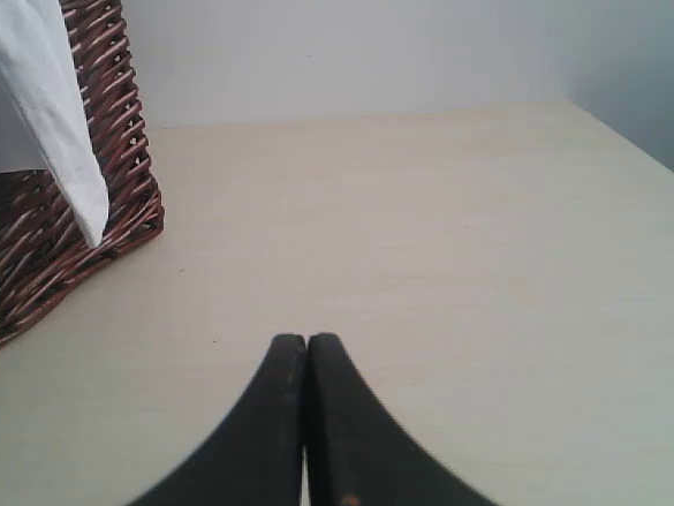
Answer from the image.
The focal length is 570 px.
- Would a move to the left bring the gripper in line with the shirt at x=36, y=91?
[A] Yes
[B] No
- A
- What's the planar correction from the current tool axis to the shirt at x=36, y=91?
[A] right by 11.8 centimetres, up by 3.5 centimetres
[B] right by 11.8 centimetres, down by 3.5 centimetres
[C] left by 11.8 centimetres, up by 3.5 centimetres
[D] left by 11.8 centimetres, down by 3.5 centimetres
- C
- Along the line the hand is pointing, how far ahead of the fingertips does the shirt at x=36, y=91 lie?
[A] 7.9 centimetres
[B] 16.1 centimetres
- B
